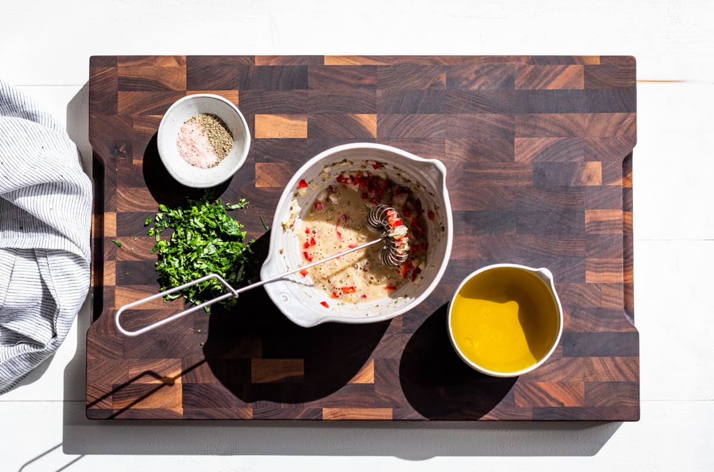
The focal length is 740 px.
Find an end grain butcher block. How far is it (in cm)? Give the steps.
Pixel: (502, 214)
Endpoints: (95, 257), (630, 214)
Apparent size = sqrt((630 - 95)^2 + (257 - 214)^2) = 537 px
Actual size ≈ 46.9 cm
Depth = focal length * actual size / apparent size = 740 * 46.9 / 537 = 64.6 cm
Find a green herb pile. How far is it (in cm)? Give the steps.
Pixel: (200, 249)
Endpoints: (163, 204), (234, 303)
Apparent size = sqrt((234 - 163)^2 + (303 - 204)^2) = 122 px
Actual size ≈ 10.5 cm
Depth = focal length * actual size / apparent size = 740 * 10.5 / 122 = 63.7 cm
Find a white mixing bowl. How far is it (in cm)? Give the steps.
Pixel: (290, 249)
Endpoints: (278, 307), (439, 161)
Apparent size = sqrt((439 - 278)^2 + (307 - 161)^2) = 217 px
Actual size ≈ 17.5 cm
Depth = focal length * actual size / apparent size = 740 * 17.5 / 217 = 59.7 cm
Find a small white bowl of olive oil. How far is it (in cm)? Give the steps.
Pixel: (506, 319)
Endpoints: (457, 353), (553, 283)
Apparent size = sqrt((553 - 457)^2 + (353 - 283)^2) = 119 px
Actual size ≈ 9.9 cm
Depth = focal length * actual size / apparent size = 740 * 9.9 / 119 = 61.6 cm
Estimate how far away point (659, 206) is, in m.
0.698
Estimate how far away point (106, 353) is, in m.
0.640
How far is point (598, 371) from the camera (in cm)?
64.5
